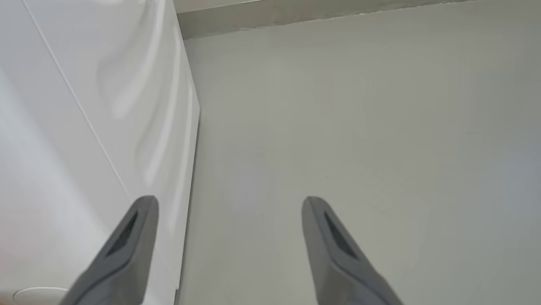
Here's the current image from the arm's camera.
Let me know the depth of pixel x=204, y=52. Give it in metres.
about 0.997 metres

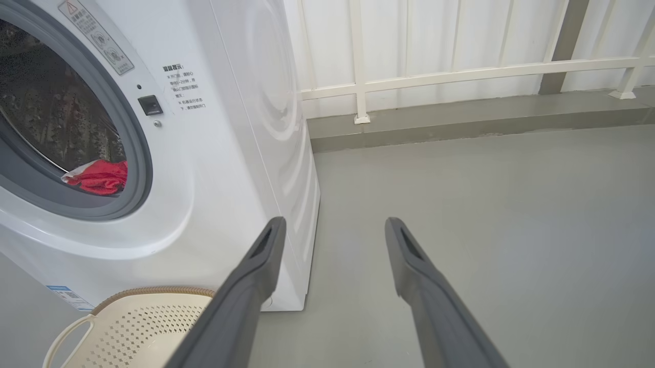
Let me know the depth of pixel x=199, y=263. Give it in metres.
about 0.457 metres

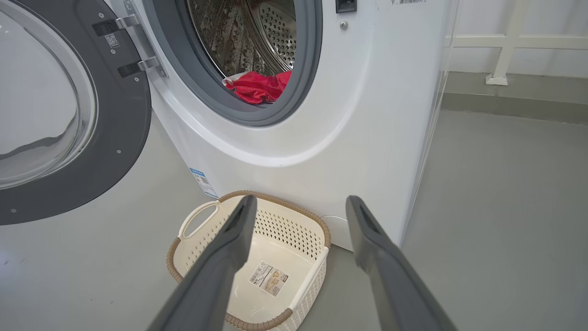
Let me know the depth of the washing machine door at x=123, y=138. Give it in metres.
about 0.461 metres

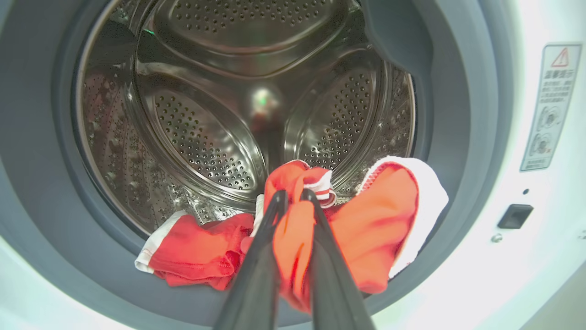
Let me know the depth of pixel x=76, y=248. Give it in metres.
about 0.192 metres

